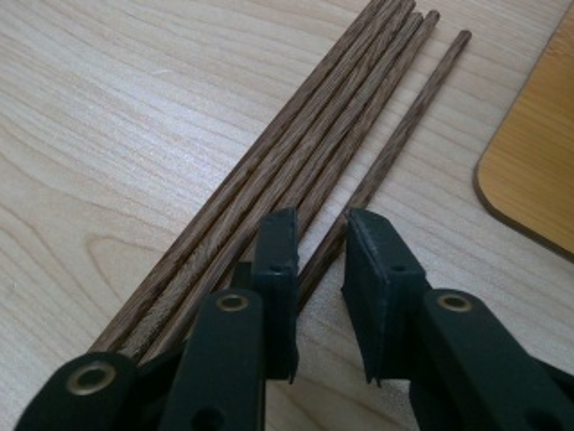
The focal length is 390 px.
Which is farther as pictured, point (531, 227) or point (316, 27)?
point (316, 27)

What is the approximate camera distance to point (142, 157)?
0.13 m

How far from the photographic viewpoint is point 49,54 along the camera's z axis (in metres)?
0.14

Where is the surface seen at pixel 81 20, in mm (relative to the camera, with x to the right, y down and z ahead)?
(-78, -74, 147)

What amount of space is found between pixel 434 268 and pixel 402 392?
3.6cm

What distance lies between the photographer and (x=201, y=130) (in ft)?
0.43

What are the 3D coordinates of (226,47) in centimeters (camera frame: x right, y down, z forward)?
(-2.2, -6.1, 14.1)

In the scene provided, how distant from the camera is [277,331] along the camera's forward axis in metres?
0.07

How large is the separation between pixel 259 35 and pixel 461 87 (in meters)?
0.07

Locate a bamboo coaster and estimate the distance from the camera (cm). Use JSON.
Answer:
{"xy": [571, 180], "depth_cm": 11.7}

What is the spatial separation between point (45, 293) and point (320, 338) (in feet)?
0.27

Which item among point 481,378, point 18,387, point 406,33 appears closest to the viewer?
point 481,378

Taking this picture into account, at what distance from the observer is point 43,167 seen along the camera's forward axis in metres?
0.13

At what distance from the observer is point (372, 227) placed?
0.283ft

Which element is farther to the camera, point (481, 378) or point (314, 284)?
point (314, 284)

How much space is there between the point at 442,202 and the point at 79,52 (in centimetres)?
13.8

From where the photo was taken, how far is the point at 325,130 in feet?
0.41

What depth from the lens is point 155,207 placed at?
4.82 inches
